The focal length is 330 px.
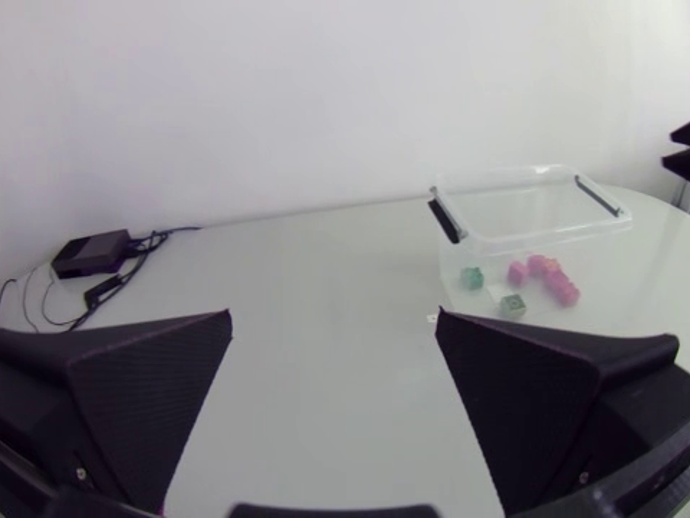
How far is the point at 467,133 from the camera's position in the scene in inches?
27.44

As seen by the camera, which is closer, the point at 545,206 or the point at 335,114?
the point at 545,206

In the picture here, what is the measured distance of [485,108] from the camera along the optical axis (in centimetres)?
66.1

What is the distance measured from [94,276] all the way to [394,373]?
733 millimetres

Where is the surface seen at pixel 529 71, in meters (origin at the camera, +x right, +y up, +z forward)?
(0.458, 0.444, 0.603)

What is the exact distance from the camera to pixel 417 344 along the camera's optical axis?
0.443m

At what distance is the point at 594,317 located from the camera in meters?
0.417

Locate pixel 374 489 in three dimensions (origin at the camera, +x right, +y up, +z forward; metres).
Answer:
(0.034, -0.250, 0.287)

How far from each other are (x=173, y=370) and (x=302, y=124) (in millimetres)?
669

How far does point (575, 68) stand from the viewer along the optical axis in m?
0.590

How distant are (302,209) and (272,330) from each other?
0.371 m

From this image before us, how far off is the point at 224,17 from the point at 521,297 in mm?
731

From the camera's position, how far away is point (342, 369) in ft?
1.393

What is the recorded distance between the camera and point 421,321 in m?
0.477

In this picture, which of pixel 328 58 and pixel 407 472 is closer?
pixel 407 472

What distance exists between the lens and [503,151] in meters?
0.731

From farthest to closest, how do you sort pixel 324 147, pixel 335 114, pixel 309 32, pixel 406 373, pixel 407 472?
pixel 324 147 > pixel 335 114 > pixel 309 32 > pixel 406 373 > pixel 407 472

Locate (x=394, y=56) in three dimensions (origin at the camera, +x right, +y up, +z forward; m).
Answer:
(0.108, 0.418, 0.580)

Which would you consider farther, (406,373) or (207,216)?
(207,216)

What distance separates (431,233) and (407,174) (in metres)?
0.180

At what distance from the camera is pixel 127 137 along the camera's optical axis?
24.06 inches

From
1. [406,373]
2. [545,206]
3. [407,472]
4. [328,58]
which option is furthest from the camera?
[328,58]

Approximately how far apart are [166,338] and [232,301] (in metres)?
0.512
